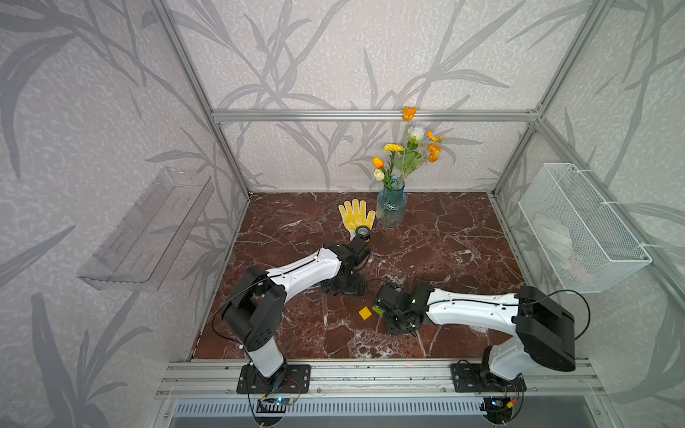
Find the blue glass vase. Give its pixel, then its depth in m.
(391, 203), 1.040 m
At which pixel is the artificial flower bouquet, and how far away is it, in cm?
(402, 162), 96.8 cm
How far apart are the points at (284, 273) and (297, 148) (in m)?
0.710
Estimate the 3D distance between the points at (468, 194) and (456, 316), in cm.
82.6
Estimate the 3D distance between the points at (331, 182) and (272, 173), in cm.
27.3
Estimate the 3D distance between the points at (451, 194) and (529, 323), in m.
0.863
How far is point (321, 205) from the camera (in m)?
1.192
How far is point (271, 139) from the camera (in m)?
1.060
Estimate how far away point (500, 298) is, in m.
0.494
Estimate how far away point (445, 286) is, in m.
0.940
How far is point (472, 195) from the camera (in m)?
1.235
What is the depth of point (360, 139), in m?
1.072
